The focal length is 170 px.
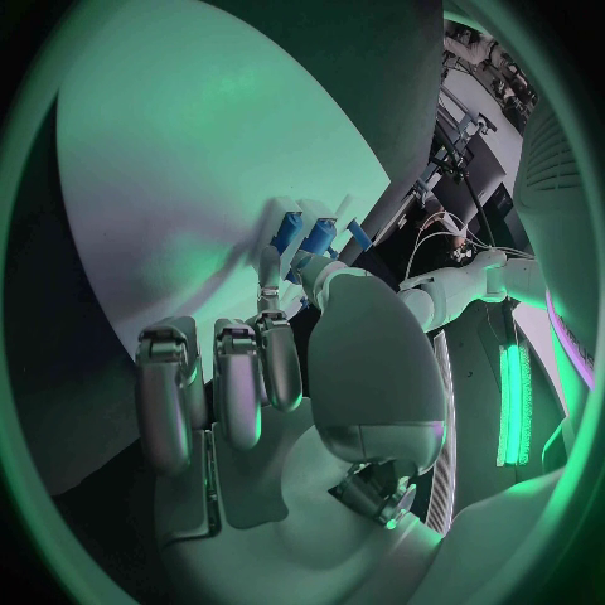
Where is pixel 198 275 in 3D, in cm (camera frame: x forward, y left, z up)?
(10.7, 6.9, 1.5)

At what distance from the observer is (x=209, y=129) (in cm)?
5.1

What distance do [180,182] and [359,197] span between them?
0.746 ft

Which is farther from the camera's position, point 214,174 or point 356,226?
point 356,226

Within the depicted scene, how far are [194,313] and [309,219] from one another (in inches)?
4.57

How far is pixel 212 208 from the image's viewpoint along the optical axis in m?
0.081

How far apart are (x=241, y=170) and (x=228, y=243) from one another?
44 millimetres

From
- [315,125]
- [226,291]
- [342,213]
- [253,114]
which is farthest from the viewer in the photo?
[342,213]

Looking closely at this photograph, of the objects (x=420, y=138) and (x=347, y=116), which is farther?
(x=420, y=138)

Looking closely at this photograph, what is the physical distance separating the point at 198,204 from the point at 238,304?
121 mm

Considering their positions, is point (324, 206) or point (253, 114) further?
point (324, 206)

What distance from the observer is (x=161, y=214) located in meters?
0.060

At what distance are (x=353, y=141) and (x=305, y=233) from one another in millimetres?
82

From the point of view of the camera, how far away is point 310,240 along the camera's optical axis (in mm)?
143

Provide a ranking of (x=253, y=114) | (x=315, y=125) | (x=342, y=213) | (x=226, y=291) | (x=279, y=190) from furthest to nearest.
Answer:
(x=342, y=213)
(x=226, y=291)
(x=279, y=190)
(x=315, y=125)
(x=253, y=114)

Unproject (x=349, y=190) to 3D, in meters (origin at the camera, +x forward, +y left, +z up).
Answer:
(0.184, -0.063, 0.108)

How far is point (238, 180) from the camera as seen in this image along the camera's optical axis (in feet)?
0.265

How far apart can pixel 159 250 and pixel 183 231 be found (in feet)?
0.050

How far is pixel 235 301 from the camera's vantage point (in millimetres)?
175

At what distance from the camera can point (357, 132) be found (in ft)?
0.374

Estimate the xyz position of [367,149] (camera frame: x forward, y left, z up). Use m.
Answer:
(0.141, -0.072, 0.128)

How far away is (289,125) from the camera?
0.246ft

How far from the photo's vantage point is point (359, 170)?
0.538 feet
